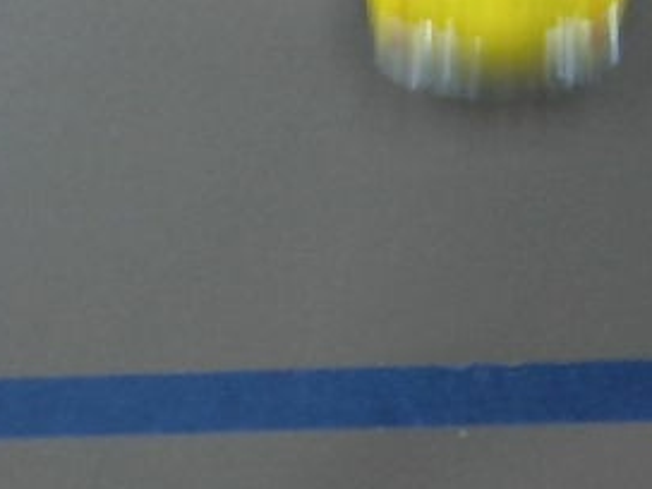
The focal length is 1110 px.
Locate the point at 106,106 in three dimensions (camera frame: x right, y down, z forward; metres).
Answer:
(-0.041, -0.026, 0.206)

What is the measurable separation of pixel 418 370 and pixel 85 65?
0.274 feet

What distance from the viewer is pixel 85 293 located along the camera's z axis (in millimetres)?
201

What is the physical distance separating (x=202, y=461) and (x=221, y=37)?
0.076 meters

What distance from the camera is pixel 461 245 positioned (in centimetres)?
19.8

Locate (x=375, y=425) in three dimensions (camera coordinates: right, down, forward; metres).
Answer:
(0.008, 0.030, 0.193)

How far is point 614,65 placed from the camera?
0.201 meters

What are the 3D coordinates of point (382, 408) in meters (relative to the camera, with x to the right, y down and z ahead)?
(0.010, 0.028, 0.193)

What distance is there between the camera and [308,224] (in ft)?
0.658

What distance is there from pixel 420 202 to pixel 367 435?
1.62 inches

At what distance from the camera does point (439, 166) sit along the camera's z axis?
0.657ft

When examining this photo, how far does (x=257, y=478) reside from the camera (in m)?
0.194

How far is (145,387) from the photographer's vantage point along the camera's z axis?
0.197 metres

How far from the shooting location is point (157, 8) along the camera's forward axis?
0.685ft

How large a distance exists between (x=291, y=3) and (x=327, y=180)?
0.035 m

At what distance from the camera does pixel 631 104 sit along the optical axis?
19.9cm

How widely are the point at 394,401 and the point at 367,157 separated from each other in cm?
4.3

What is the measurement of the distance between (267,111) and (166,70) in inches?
0.82
